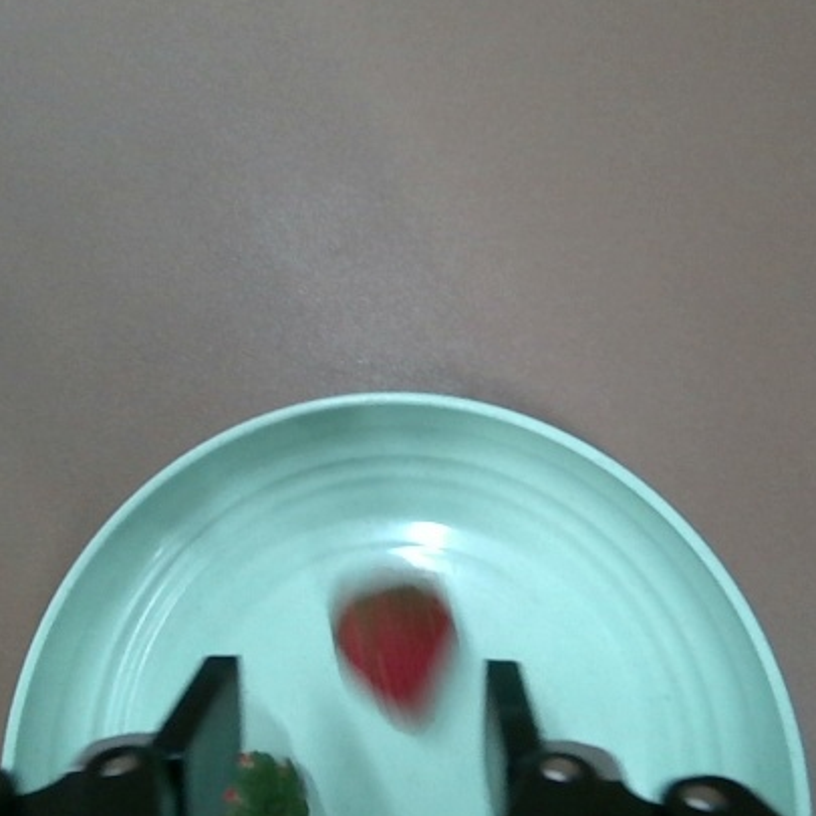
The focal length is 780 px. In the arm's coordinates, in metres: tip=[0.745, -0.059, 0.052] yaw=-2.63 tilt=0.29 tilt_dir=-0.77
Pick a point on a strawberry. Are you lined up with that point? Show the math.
Strawberry: pixel (395, 635)
Spot straight below the gripper: (385, 698)
Offset right in the image ≈ 0.002 m
Offset up in the image ≈ 0.016 m
Image right, in the arm's axes = (cos(yaw), sin(yaw)) = (cos(-2.63), sin(-2.63)) = (-0.872, -0.490)
Image up, in the arm's axes = (-sin(yaw), cos(yaw)) = (0.490, -0.872)
Move = offset right × image right + offset up × image up = 0.002 × (-0.872, -0.490) + 0.016 × (0.490, -0.872) = (0.006, -0.015) m
New position = tip + move = (0.745, -0.059) + (0.006, -0.015) = (0.751, -0.074) m
Length of the move = √(0.006² + (-0.015)²) = 0.016 m
Lined up (within 0.02 m)? 0.016 < 0.02, so yes
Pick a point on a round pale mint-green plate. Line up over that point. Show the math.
Round pale mint-green plate: pixel (575, 577)
Spot straight below the gripper: (385, 698)
Offset right in the image ≈ 0.052 m
Offset up in the image ≈ 0.031 m
Image right, in the arm's axes = (cos(yaw), sin(yaw)) = (cos(-2.63), sin(-2.63)) = (-0.872, -0.490)
Image up, in the arm's axes = (-sin(yaw), cos(yaw)) = (0.490, -0.872)
Move = offset right × image right + offset up × image up = 0.052 × (-0.872, -0.490) + 0.031 × (0.490, -0.872) = (-0.030, -0.053) m
New position = tip + move = (0.745, -0.059) + (-0.030, -0.053) = (0.715, -0.112) m
Length of the move = √((-0.030)² + (-0.053)²) = 0.061 m
Lined up before moving (within 0.02 m)? 0.061 ≥ 0.02, so no
